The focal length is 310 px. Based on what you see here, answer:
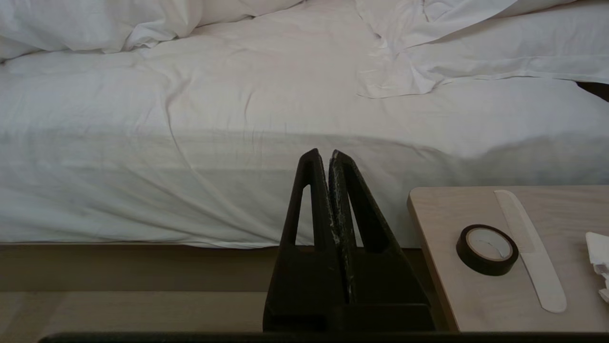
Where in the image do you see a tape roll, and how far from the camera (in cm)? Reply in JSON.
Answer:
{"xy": [486, 249], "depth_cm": 32.7}

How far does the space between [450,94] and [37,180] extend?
2.227 feet

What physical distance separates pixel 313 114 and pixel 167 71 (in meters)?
0.300

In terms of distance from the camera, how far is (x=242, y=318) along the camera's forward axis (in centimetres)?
78.5

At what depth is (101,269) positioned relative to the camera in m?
0.777

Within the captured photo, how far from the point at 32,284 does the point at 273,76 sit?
2.893 ft

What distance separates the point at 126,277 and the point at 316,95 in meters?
0.703

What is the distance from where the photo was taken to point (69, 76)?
54.5 cm

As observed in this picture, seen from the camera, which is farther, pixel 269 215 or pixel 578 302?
pixel 269 215

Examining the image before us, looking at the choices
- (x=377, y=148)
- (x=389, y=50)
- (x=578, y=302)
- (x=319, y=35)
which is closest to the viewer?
(x=578, y=302)

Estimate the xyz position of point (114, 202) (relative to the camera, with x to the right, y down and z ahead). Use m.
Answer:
(-0.320, 0.055, 0.520)

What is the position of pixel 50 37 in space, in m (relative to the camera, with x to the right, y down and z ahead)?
(-0.502, -0.264, 0.608)

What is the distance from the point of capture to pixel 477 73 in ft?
1.610

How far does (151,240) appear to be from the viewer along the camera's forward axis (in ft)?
1.870

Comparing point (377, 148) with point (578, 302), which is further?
point (377, 148)

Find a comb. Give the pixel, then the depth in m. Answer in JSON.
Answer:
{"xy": [527, 242], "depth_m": 0.347}

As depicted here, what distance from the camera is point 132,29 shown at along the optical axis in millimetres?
673

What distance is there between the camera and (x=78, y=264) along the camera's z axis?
0.764m

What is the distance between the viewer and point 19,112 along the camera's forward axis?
1.585 ft

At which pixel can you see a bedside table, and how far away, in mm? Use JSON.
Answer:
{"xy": [476, 286], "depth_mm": 308}
